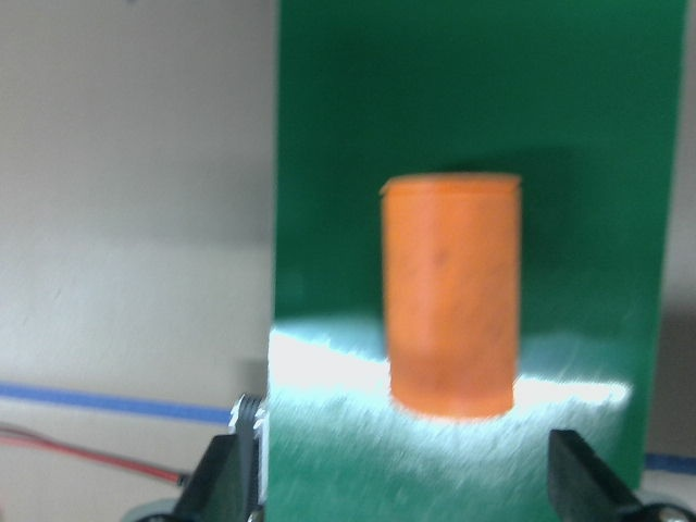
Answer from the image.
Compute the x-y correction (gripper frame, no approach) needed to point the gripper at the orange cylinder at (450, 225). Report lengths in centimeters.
2.0 right, 6.9 up
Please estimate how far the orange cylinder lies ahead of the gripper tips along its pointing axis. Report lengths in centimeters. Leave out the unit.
1.0
